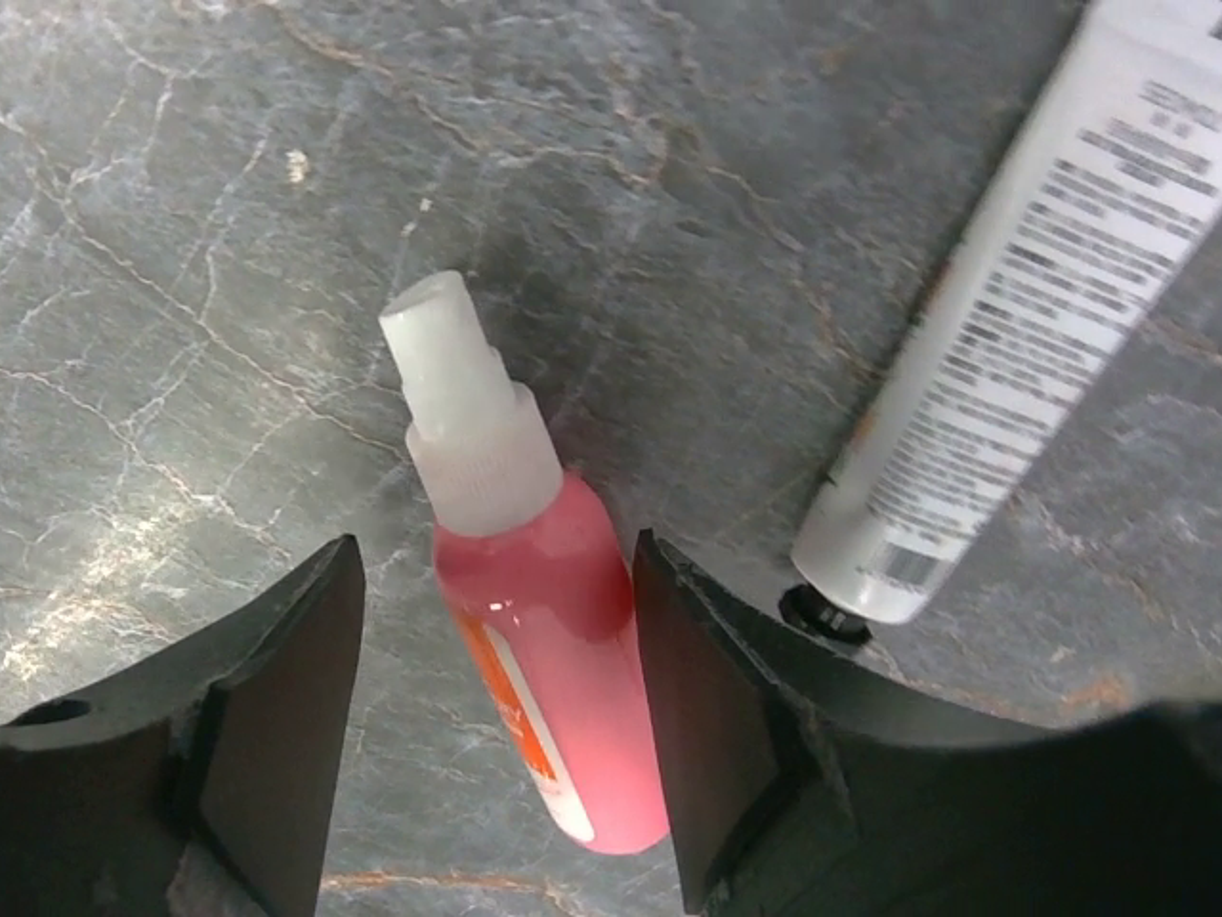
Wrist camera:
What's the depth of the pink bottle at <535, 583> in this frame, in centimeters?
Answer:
13.2
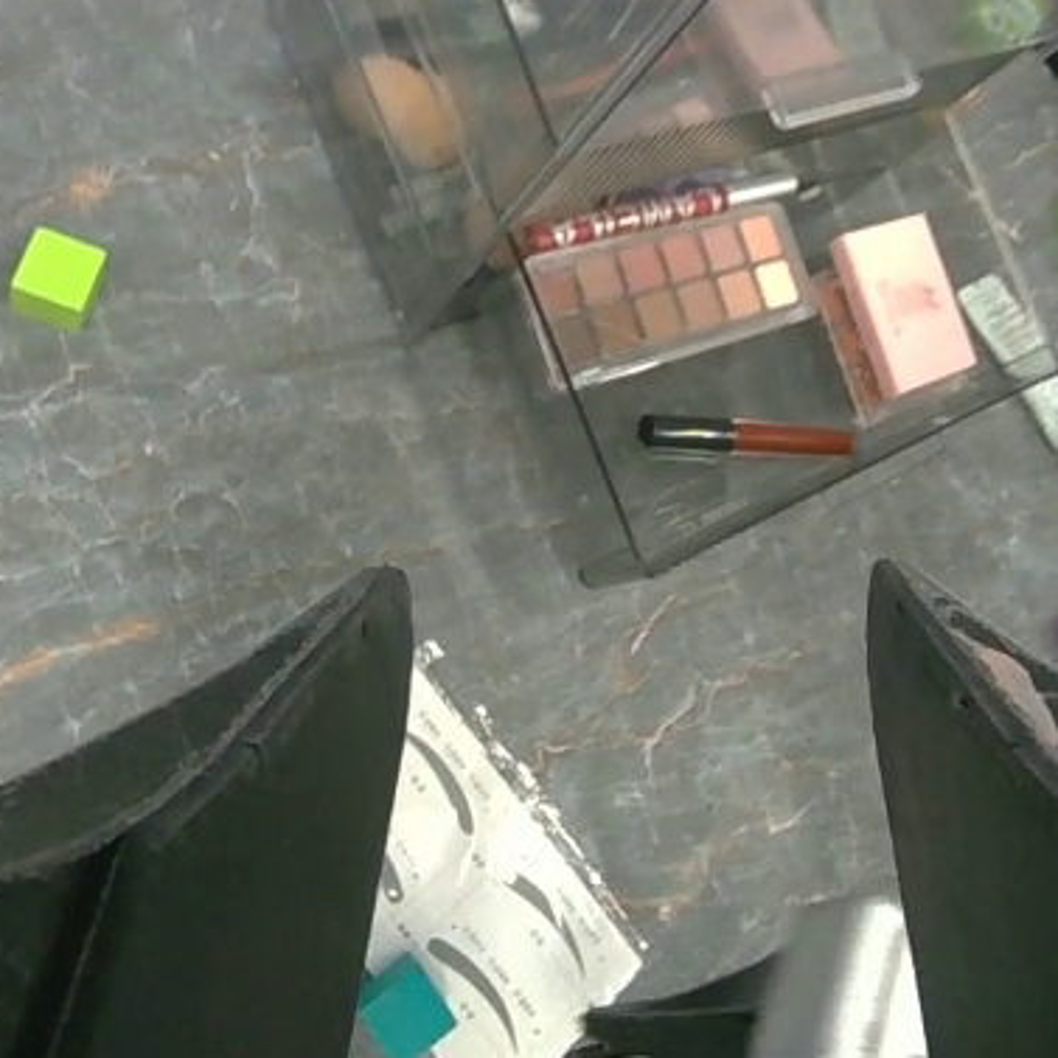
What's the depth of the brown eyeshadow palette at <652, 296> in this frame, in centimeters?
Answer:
48.7
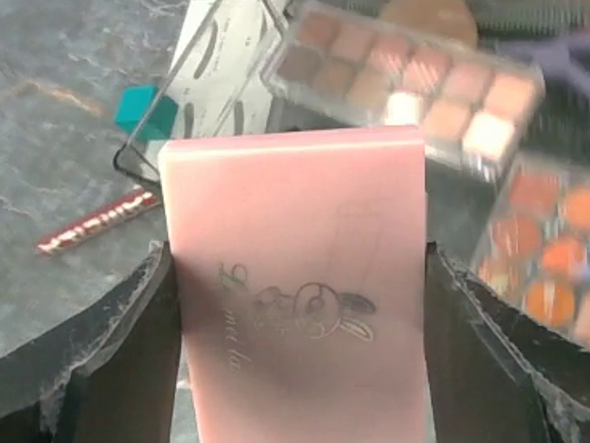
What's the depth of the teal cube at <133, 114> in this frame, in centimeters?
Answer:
42.2
